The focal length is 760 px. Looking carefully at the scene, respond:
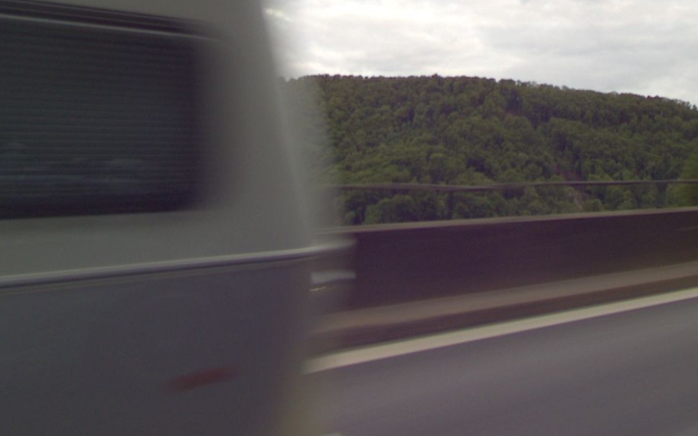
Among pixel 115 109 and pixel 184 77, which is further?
pixel 184 77

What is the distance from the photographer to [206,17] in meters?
2.19

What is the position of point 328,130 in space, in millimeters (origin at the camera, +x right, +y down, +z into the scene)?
(-60, -273, 2435)

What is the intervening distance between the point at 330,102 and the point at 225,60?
1.22ft

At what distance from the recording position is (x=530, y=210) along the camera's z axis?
847cm

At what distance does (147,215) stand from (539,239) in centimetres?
678

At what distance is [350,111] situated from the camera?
97.4 inches

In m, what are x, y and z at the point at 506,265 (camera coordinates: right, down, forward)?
(1.68, 0.49, 8.04)

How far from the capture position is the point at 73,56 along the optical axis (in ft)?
6.61

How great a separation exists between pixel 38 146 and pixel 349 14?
1041 millimetres

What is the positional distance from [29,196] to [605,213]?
8072 mm

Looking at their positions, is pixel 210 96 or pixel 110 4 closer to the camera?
pixel 110 4

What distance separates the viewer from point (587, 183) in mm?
9099

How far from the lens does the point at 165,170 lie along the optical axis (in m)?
2.20

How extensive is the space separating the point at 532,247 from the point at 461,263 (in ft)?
3.44

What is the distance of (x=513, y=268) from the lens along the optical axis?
8.08m

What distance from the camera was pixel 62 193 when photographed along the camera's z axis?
198cm

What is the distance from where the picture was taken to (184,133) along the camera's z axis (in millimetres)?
2237

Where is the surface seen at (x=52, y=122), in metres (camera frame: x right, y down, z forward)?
(-0.74, -0.24, 1.99)

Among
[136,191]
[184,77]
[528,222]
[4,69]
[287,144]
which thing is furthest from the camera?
[528,222]

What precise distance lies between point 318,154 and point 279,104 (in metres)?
0.20

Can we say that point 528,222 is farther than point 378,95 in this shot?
Yes

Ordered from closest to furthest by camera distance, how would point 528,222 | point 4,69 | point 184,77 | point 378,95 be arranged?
point 4,69 → point 184,77 → point 378,95 → point 528,222
